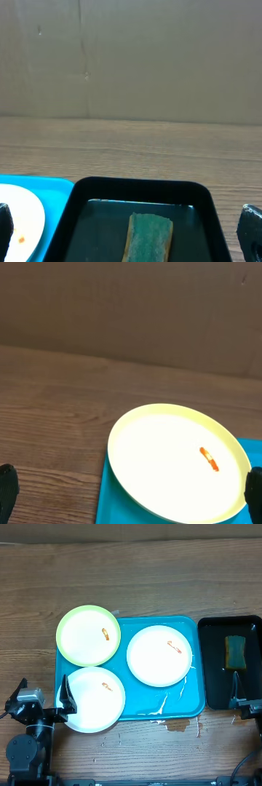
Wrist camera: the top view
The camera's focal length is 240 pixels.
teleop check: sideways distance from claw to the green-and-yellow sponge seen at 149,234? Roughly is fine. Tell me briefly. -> From here, 3 centimeters to the right.
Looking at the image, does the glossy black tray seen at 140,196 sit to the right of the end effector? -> Yes
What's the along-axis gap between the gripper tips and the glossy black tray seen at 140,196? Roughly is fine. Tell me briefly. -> Something like 21 centimeters.
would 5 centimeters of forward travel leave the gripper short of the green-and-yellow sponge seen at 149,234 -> Yes
